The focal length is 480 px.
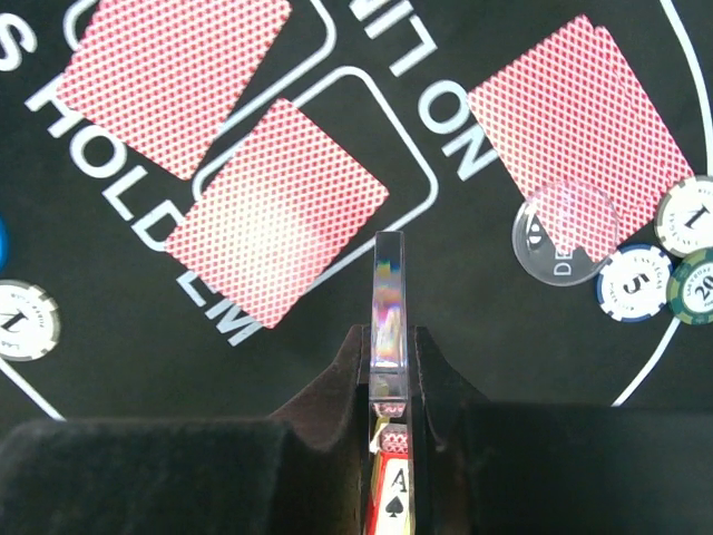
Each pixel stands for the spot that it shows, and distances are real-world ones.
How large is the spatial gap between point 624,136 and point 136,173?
0.721 ft

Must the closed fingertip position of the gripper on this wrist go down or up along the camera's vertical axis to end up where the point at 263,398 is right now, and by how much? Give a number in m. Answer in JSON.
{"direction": "down", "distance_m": 0.045}

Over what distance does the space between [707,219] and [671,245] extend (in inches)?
0.83

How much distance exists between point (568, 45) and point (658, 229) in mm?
96

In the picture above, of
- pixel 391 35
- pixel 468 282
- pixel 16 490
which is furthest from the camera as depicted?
pixel 468 282

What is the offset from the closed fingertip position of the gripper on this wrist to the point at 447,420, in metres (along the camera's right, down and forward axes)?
(0.003, 0.003, -0.074)

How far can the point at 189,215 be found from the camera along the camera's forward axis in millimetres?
224

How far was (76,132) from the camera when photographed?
217mm

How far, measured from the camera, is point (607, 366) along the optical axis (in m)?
0.239

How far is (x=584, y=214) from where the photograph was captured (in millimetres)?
218

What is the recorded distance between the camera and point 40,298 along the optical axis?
0.234 metres

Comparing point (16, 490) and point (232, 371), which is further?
point (232, 371)

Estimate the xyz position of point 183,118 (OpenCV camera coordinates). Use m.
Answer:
(-0.074, -0.064, 0.214)

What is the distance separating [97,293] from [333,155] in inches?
5.01

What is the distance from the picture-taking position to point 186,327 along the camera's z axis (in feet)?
0.780

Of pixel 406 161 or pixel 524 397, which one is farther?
pixel 524 397

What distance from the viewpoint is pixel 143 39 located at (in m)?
0.207

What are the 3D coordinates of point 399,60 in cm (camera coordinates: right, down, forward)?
(1.9, -8.8, 20.6)

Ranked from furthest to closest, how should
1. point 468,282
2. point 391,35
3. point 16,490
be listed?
point 468,282 → point 391,35 → point 16,490

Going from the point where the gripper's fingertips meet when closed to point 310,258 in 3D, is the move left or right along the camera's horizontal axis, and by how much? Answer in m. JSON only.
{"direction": "left", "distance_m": 0.033}

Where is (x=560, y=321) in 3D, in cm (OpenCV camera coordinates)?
(10.2, 2.7, 23.3)

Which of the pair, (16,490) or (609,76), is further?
(609,76)

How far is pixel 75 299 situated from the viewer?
0.235 m

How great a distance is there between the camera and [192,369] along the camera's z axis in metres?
0.243

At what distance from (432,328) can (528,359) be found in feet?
0.173

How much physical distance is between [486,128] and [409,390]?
0.154 m

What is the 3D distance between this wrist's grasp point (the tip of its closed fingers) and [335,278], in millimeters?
86
